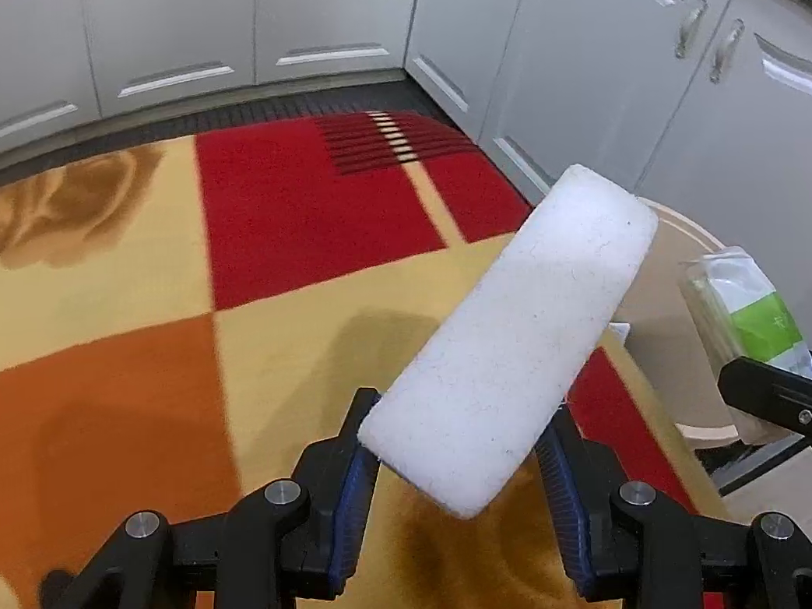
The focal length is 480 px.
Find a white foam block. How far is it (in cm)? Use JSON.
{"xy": [466, 411], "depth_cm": 8.6}
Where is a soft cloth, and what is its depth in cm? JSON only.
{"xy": [86, 344], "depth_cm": 17.1}
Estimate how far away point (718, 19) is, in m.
0.536
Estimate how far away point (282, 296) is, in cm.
21.5
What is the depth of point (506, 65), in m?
0.981
